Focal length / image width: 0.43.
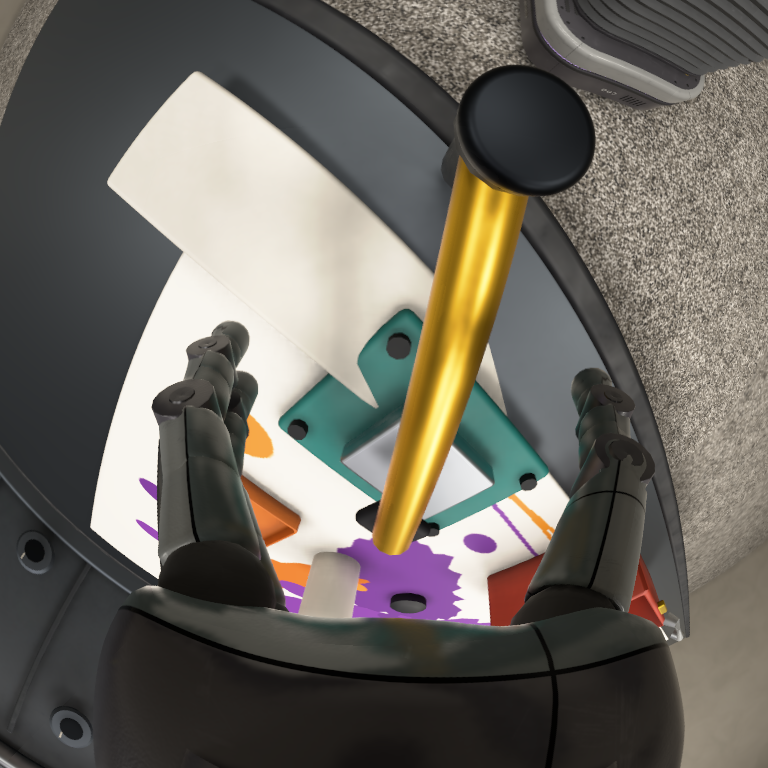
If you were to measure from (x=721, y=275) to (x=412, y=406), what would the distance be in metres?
1.462

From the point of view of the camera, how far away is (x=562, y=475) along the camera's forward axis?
300 millimetres

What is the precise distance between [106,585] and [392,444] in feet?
6.016

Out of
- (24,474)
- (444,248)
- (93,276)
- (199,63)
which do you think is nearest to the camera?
(444,248)

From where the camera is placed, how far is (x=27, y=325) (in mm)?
276

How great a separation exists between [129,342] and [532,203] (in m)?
0.375

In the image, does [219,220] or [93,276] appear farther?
[93,276]

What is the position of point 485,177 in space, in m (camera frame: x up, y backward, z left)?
(0.051, -0.069, -0.025)

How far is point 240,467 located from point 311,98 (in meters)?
0.221

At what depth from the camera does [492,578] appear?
0.383m

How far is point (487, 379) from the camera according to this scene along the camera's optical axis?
251 mm

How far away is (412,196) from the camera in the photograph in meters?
0.190

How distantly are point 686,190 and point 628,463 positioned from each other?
1279mm

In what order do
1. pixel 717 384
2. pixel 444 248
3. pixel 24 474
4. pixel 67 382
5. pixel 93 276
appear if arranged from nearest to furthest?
1. pixel 444 248
2. pixel 93 276
3. pixel 67 382
4. pixel 24 474
5. pixel 717 384

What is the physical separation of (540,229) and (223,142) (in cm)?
21.0

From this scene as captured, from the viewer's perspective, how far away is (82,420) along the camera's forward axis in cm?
35.3

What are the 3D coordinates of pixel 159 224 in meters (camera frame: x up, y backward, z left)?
(0.103, -0.165, 0.145)

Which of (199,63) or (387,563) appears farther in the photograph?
(387,563)

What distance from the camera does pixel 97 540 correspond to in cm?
64.6

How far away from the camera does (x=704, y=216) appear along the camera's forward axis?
0.662 m

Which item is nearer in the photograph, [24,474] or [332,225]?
[332,225]

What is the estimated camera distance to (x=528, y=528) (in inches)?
13.04

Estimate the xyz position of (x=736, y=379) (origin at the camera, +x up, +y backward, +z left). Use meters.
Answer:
(0.021, -0.935, -1.653)
